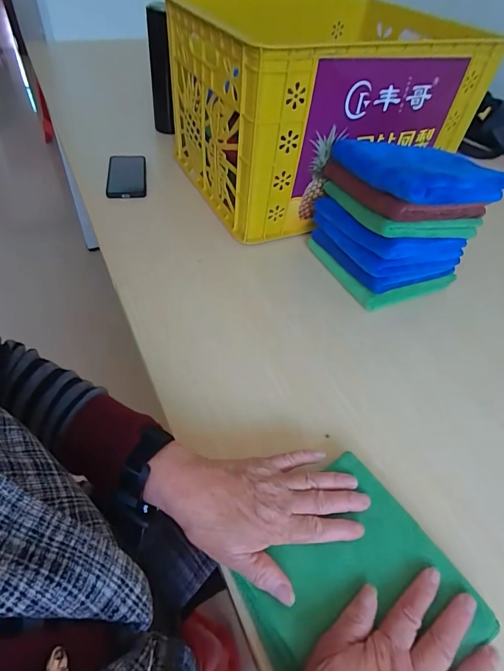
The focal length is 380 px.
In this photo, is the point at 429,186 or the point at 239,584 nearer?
the point at 239,584

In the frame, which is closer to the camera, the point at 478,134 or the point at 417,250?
the point at 417,250

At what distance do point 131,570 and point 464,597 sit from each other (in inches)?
10.46

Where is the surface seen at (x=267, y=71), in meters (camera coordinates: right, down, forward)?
(0.020, -0.346, 0.479)

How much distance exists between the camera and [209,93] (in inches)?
24.45

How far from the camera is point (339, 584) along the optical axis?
31.5 cm

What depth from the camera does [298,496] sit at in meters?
0.34

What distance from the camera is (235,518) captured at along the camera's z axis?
31.3 centimetres

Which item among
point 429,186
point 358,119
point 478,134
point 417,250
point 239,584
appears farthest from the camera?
point 478,134

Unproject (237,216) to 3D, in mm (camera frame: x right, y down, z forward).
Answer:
(-25, -211, 654)

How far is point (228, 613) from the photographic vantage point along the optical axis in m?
0.91

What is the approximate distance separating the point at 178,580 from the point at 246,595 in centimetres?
19.0

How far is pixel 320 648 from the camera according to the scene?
275 millimetres

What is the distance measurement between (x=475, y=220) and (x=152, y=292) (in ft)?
1.60

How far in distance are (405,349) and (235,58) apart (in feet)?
1.52

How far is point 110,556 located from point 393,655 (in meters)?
0.21

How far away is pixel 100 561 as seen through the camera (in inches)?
7.85

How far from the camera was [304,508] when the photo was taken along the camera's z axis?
0.34 metres

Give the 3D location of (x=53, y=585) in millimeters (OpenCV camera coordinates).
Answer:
(-90, 114, 175)

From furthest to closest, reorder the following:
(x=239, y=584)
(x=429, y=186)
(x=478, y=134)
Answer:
(x=478, y=134), (x=429, y=186), (x=239, y=584)

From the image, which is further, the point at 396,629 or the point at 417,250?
the point at 417,250

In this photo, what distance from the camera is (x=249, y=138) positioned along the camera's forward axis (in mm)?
556

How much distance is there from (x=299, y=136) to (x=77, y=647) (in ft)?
1.95
